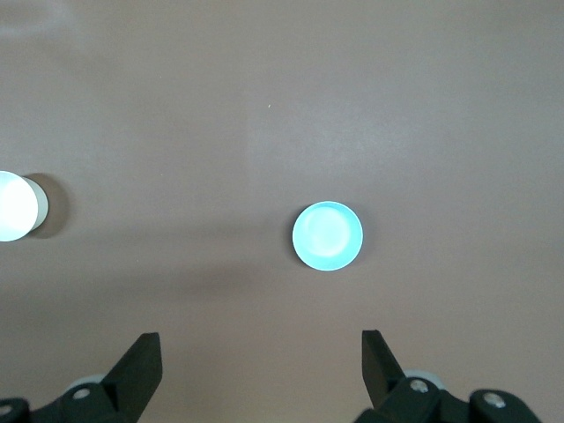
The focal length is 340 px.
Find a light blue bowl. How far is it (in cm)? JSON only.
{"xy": [328, 228], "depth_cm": 60.8}
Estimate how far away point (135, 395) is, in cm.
12.3
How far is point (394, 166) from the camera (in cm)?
60.7
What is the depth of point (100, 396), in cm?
10.3
